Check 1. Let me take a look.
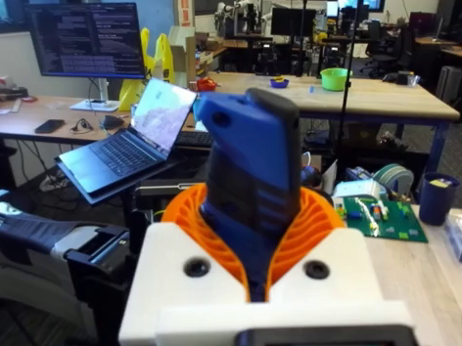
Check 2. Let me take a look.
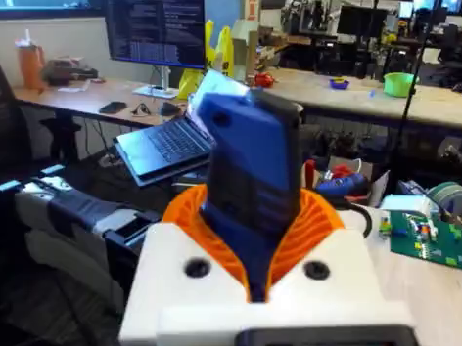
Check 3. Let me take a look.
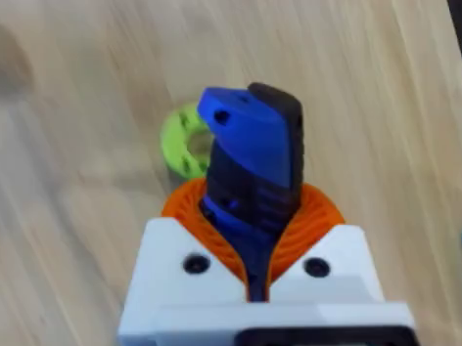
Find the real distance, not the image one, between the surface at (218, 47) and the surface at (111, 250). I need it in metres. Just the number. 0.27
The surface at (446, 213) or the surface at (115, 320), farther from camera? surface at (446, 213)
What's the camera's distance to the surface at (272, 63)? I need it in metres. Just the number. 0.45
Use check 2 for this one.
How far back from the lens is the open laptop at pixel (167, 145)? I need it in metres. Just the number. 1.14
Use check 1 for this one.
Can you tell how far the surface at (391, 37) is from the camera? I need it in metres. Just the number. 6.00
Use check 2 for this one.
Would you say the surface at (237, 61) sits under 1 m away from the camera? no
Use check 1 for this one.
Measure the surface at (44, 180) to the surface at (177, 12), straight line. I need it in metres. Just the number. 1.66
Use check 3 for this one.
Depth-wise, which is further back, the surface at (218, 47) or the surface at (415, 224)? surface at (415, 224)
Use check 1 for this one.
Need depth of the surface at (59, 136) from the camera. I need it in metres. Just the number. 1.61
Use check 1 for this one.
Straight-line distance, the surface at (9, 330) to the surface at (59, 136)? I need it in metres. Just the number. 0.90
